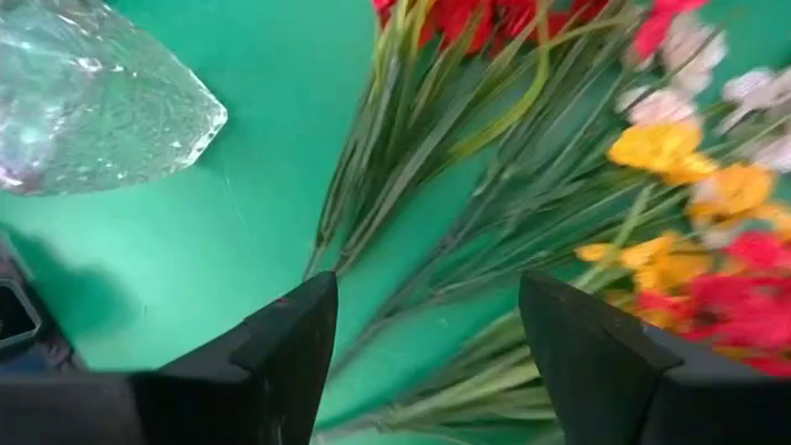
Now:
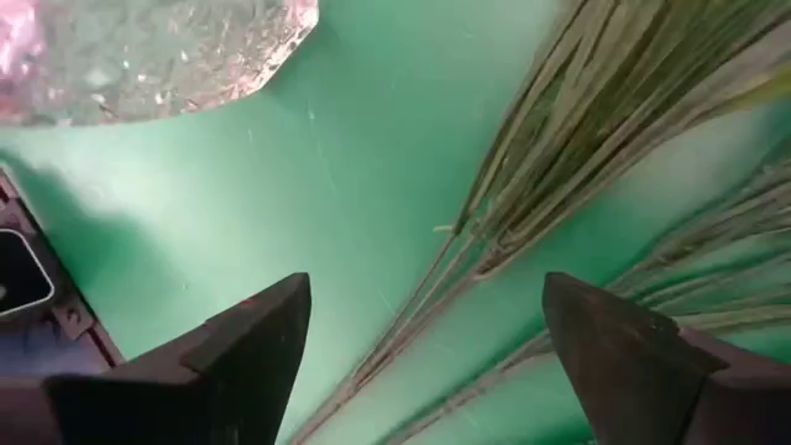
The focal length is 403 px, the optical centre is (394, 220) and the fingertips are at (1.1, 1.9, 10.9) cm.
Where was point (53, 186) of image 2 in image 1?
[41, 246]
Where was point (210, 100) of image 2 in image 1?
[155, 174]
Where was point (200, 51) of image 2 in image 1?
[146, 146]
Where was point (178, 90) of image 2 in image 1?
[133, 169]
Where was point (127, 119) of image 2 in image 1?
[101, 189]
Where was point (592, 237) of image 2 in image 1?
[401, 240]
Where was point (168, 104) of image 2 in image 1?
[126, 178]
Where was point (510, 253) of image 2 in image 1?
[350, 255]
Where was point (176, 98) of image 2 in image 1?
[131, 174]
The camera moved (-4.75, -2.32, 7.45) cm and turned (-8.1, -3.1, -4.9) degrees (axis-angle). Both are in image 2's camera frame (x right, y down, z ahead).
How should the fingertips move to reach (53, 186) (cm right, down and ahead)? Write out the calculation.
Same point in image 1: (41, 246)
Lens distortion: small
Corrected for the turn = (41, 246) rotated by (8.1, 3.1, 4.9) degrees = (77, 161)
Parallax in y = 161 - 186 = -25 px
Pixels from centre = 161 - 220 = -59 px
Depth = (focal length · move down - pixels from centre · move ahead) / parallax = (403 · (-2.32) - (-59) · 7.45) / (-25) = (-934.96 - (-439.55)) / (-25) = -495.41 / (-25) = 19.8 cm
Right of the camera = (x - centre x) · depth / focal length = (53 - 394) · 19.8 / 403 = -16.8 cm
Down from the camera = (y - centre y) · depth / focal length = (186 - 220) · 19.8 / 403 = -1.7 cm
Offset = (right, down, depth) - fingertips = (-16.8, -1.7, 19.8) - (1.1, 1.9, 10.9) = (-17.9, -3.6, 8.9) cm
If I closed now, would that point be between the fingertips? no
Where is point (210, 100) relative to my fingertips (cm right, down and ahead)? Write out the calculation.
Same point in image 1: (155, 174)
Lens distortion: small, but there's too little parallax to triangulate reliably
Depth ≈ 12.2 cm
Right of the camera = (x - centre x) · depth / focal length = (210 - 394) · 12.2 / 403 = -5.6 cm
Down from the camera = (y - centre y) · depth / focal length = (100 - 220) · 12.2 / 403 = -3.6 cm
Offset = (right, down, depth) - fingertips = (-5.6, -3.6, 12.2) - (1.1, 1.9, 10.9) = (-6.7, -5.5, 1.3) cm
If I closed now, would that point be between the fingertips? no
